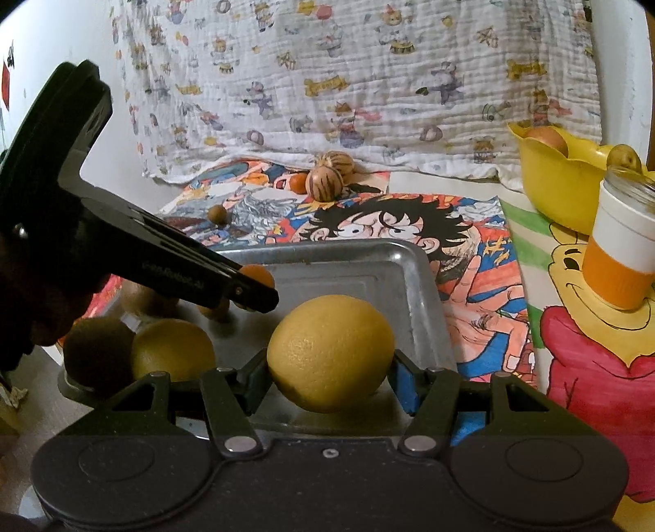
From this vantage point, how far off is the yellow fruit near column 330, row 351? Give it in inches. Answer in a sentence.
From the lens, the yellow fruit near column 330, row 351 is about 4.4 in away.
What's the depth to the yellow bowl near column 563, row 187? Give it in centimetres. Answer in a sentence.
The range from the camera to the yellow bowl near column 563, row 187 is 24.4 cm.
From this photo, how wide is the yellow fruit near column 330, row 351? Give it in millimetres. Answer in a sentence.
The breadth of the yellow fruit near column 330, row 351 is about 52 mm.
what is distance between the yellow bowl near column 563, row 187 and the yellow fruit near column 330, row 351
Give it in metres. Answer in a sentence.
A straight line from the yellow bowl near column 563, row 187 to the yellow fruit near column 330, row 351 would be 0.305 m long.
